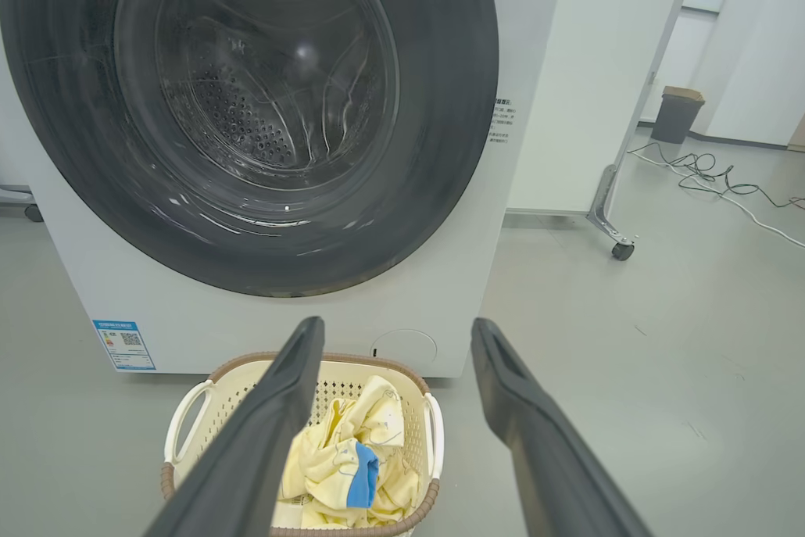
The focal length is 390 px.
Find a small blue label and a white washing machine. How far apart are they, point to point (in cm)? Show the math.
Small blue label: at (119, 334), depth ≈ 56.8 cm
White washing machine: at (266, 143), depth ≈ 47.4 cm
Difference in the image plane ≈ 35.7 cm
Depth difference = 56.8 − 47.4 = 9.4 cm
Straight-line distance = √(difference in the image plane² + depth difference²) = √(35.7² + 9.4²) = 36.9 cm
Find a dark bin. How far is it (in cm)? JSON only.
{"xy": [682, 104], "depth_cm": 266.2}
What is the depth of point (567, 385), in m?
0.711
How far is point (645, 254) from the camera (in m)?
1.186
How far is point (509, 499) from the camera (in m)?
0.528
